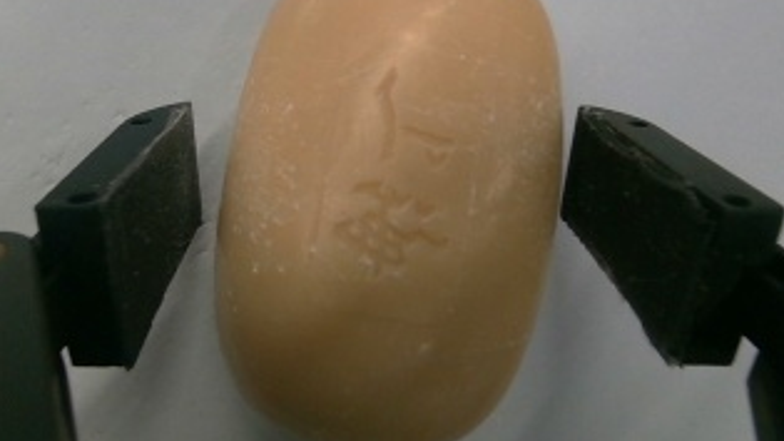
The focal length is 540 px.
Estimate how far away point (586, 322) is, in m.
0.120
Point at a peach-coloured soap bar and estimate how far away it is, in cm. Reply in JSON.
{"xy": [394, 183], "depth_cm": 8.0}
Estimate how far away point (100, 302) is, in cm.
7.2
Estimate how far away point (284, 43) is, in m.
0.089
